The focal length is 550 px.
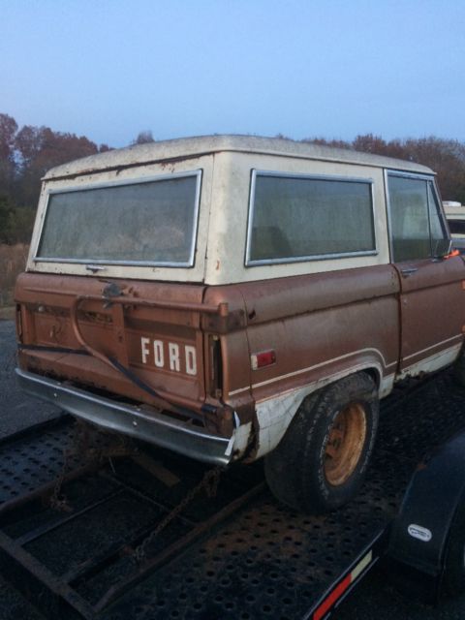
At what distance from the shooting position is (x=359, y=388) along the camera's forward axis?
2965 mm

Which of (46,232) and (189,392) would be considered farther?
(46,232)

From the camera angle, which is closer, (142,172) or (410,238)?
(142,172)

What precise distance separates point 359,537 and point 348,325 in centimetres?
107

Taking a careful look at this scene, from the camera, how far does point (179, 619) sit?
6.64ft

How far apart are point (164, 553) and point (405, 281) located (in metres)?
2.18

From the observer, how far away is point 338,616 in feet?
8.65

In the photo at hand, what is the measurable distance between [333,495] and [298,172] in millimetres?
1680

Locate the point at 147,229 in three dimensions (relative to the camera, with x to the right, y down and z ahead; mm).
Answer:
(-444, -424, 2871)

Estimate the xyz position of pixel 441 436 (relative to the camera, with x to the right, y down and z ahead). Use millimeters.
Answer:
(1320, 799, 3465)

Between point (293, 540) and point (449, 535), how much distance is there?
0.72 m

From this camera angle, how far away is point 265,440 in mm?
2525

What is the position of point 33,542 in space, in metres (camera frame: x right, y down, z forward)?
(-0.99, 1.16, 2.73)

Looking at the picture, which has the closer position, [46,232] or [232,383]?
[232,383]

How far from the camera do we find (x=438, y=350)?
4.03 m

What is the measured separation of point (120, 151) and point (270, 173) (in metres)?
0.90

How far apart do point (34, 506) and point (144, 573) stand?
3.24ft

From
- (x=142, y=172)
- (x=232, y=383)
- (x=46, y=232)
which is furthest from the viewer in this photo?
(x=46, y=232)

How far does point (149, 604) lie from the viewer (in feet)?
6.89

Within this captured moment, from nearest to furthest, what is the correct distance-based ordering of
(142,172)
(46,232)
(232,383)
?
(232,383), (142,172), (46,232)

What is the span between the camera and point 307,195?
295cm

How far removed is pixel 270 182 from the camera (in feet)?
8.89

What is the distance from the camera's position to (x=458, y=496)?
2.58m
